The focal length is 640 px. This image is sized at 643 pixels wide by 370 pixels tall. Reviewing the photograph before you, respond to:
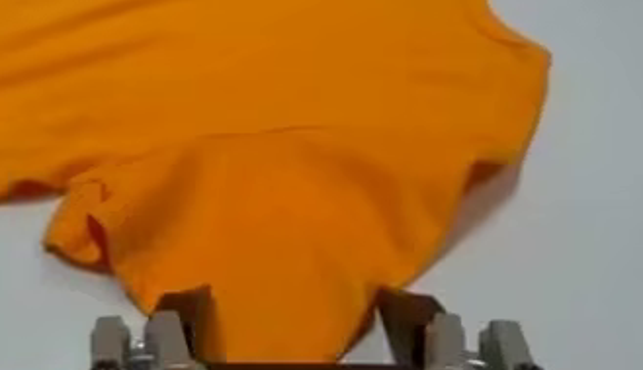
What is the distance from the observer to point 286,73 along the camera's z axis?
1.170ft

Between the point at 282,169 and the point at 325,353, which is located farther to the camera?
the point at 282,169

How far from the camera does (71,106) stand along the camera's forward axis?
0.32 meters

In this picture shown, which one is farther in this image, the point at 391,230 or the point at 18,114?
the point at 18,114

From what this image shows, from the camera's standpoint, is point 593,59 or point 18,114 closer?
point 18,114

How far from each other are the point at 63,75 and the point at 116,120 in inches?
2.49

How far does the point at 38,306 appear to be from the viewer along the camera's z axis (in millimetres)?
226

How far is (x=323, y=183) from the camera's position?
0.28 m

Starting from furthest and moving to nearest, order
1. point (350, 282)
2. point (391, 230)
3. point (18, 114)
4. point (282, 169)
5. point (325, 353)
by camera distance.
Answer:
point (18, 114)
point (282, 169)
point (391, 230)
point (350, 282)
point (325, 353)

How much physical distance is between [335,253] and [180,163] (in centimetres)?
8.2

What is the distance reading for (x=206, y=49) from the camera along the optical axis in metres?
0.38

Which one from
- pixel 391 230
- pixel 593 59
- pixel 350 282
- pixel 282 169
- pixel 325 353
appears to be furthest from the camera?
pixel 593 59

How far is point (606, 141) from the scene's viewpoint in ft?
1.04

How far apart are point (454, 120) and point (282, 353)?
15.9cm

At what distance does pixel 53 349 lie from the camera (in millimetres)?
213

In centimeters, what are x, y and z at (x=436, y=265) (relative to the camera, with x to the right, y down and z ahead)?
(4.3, 3.0, 25.0)

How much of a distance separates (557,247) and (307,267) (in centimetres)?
9.9

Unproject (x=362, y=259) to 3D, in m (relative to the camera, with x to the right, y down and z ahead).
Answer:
(0.015, 0.028, 0.247)

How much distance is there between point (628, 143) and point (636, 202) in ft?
0.15

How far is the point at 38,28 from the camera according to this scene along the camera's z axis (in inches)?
15.43

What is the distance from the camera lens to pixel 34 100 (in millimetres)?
327

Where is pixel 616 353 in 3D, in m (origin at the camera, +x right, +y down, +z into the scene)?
(0.096, 0.055, 0.222)

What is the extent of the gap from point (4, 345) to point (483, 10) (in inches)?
13.44
